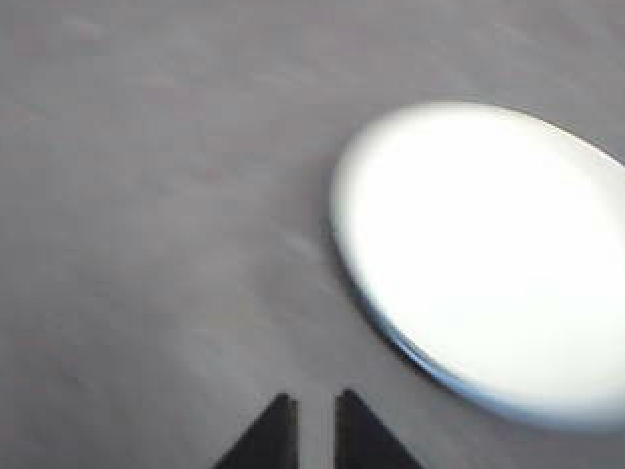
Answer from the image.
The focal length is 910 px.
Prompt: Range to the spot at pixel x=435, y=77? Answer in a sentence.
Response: The spot at pixel x=435, y=77 has a depth from the camera of 0.635 m.

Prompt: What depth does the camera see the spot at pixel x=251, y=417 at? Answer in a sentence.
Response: The depth at the spot at pixel x=251, y=417 is 0.470 m.

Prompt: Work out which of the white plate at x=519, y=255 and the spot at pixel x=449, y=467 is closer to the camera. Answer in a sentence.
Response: Of the white plate at x=519, y=255 and the spot at pixel x=449, y=467, the camera is closer to the spot at pixel x=449, y=467.

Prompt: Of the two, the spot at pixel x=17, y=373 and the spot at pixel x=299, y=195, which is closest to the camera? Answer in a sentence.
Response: Depth-wise, of the spot at pixel x=17, y=373 and the spot at pixel x=299, y=195, the nearer is the spot at pixel x=17, y=373.

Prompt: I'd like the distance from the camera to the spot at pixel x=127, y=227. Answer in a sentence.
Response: The z-distance from the camera to the spot at pixel x=127, y=227 is 0.535 m.

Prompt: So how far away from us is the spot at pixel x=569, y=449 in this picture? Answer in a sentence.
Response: The estimated depth of the spot at pixel x=569, y=449 from the camera is 0.475 m.

